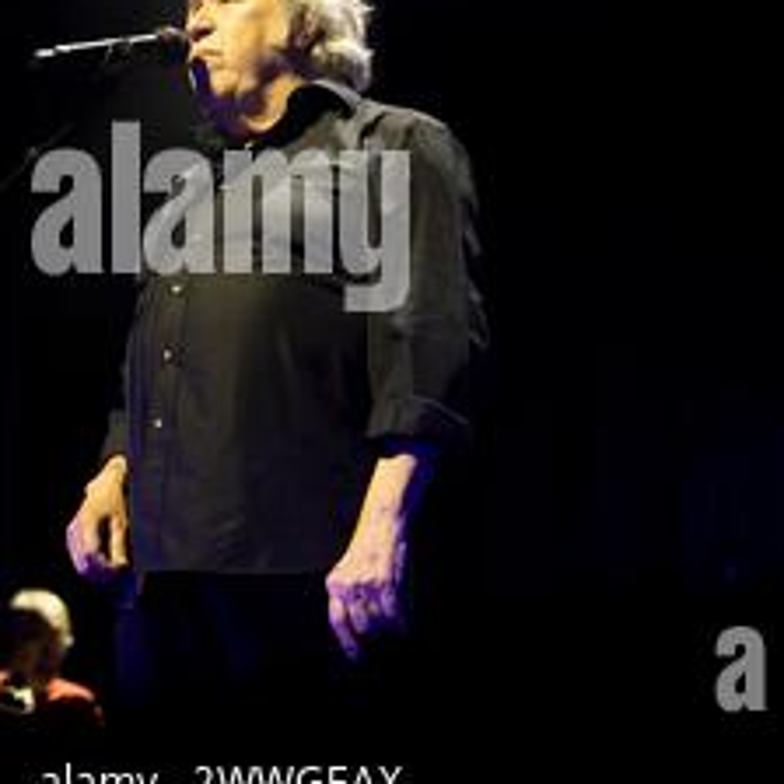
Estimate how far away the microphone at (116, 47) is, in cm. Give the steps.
Opposite edges: (29, 62), (186, 37)
Actual span across the view ≈ 27.1 cm
Span in the image = √((186 - 29)² + (62 - 37)²) = 159 px
Focal length ≈ 1750 px
Distance from the camera = focal length · actual span / span in the image = 1750 · 27.1 / 159 = 298.3 cm
